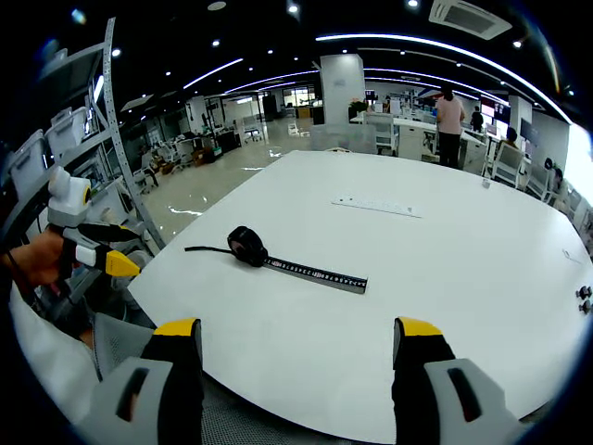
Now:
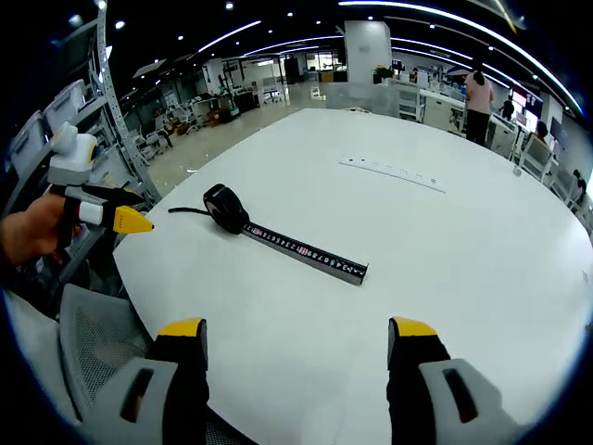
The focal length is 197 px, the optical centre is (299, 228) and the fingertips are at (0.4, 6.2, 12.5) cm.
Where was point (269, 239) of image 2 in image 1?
[287, 269]
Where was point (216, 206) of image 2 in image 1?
[242, 244]
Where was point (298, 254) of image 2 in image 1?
[314, 277]
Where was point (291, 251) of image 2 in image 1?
[307, 276]
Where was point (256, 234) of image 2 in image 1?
[276, 265]
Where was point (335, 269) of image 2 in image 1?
[344, 284]
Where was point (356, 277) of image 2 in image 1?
[360, 288]
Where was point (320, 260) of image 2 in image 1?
[331, 279]
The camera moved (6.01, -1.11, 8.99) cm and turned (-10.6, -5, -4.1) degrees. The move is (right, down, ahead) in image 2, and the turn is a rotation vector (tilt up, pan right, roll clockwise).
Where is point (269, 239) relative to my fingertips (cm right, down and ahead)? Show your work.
Match in image 1: (287, 269)
Lens distortion: small
Without the rotation = (287, 269) rotated by (10.6, 5, 4.1) degrees = (303, 232)
Parallax in x = 303 − 269 = 34 px
Pixels from centre = 303 − 299 = 4 px
Depth = (focal length × move right − pixels from centre × move ahead) / parallax = (197 × 6.01 − 4 × 8.99) / 34 = (1183.97 − 35.96) / 34 = 1148.01 / 34 = 33.8 cm
Right of the camera ≈ -5.3 cm
Down from the camera ≈ 1.9 cm
Offset = (right, down, depth) − fingertips = (-5.3, 1.9, 33.8) − (0.4, 6.2, 12.5) = (-5.7, -4.3, 21.3) cm
Between the fingers? no
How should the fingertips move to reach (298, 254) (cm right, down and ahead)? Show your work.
Match in image 1: (314, 277)
Lens distortion: small
Without the rotation = (314, 277) rotated by (10.6, 5, 4.1) degrees = (329, 241)
Parallax in x = 329 − 298 = 31 px
Pixels from centre = 329 − 299 = 30 px
Depth = (focal length × move right − pixels from centre × move ahead) / parallax = (197 × 6.01 − 30 × 8.99) / 31 = (1183.97 − 269.7) / 31 = 914.27 / 31 = 29.5 cm
Right of the camera = (x − centre x) × depth / focal length = (298 − 299) × 29.5 / 197 = -0.1 cm
Down from the camera = (y − centre y) × depth / focal length = (254 − 228) × 29.5 / 197 = 3.9 cm
Offset = (right, down, depth) − fingertips = (-0.1, 3.9, 29.5) − (0.4, 6.2, 12.5) = (-0.5, -2.3, 17.0) cm
Between the fingers? no
